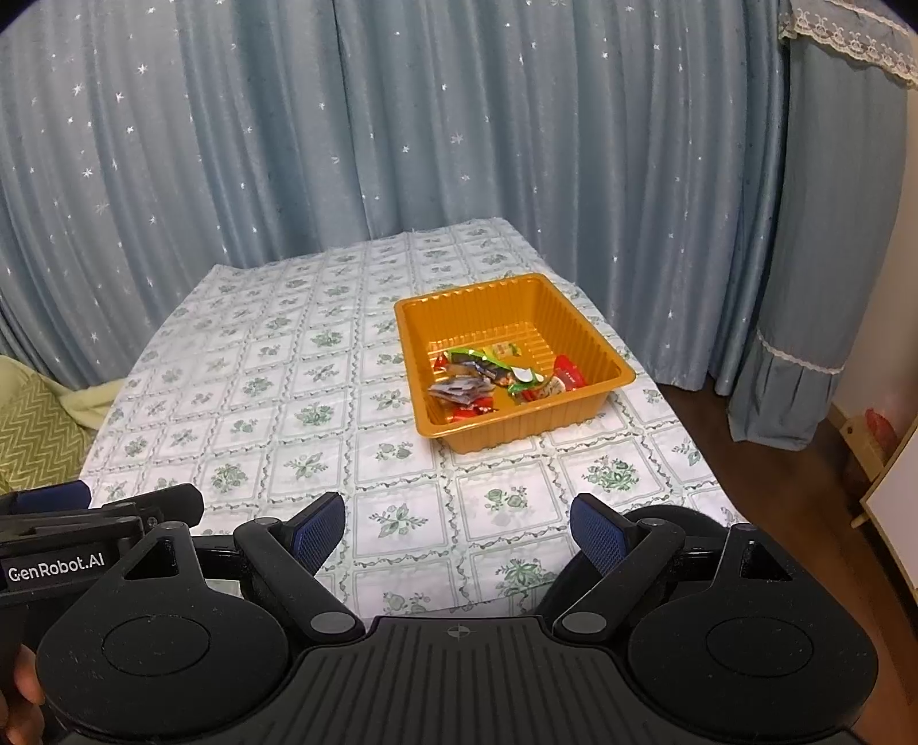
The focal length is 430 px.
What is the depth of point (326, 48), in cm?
67.2
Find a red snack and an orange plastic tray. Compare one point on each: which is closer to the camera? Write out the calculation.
Red snack: pixel (566, 368), depth ≈ 42.9 cm
Orange plastic tray: pixel (524, 309), depth ≈ 59.5 cm
Depths: 42.9 < 59.5
Answer: red snack
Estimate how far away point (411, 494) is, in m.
0.399
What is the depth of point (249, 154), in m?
0.829
